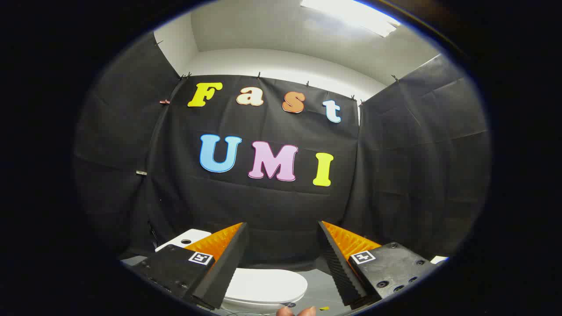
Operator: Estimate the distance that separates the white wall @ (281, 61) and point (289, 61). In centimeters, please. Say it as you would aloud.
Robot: Ten centimetres.
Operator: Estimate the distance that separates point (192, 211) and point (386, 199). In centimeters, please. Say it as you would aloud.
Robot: One hundred forty-two centimetres.
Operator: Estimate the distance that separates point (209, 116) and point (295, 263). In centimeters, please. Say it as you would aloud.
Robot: One hundred sixty-six centimetres.
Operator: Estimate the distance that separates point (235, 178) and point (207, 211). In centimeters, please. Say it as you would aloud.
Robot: Thirty-six centimetres.
